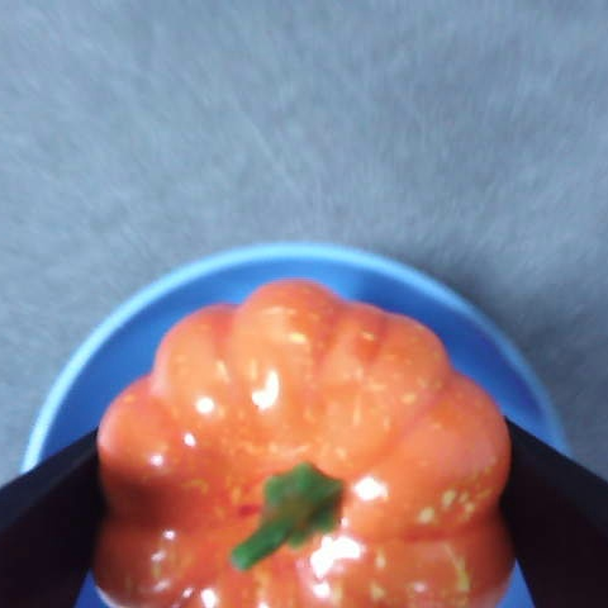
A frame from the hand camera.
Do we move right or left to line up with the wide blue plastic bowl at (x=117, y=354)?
Left, as far as I can tell.
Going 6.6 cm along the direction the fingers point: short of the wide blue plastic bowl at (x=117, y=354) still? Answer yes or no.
no
